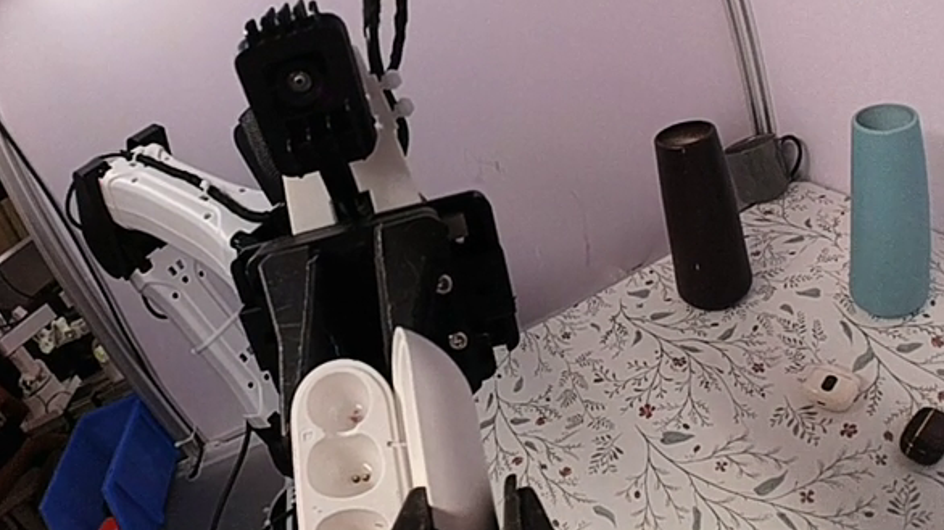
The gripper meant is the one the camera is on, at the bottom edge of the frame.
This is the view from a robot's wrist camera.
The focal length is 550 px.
I'm trying to aim at the white charging case seen at (369, 442) — tell me the sideways and up/down shift. Use centimetres. No need to be exact. Write numbers in words. left by two centimetres / up by zero centimetres
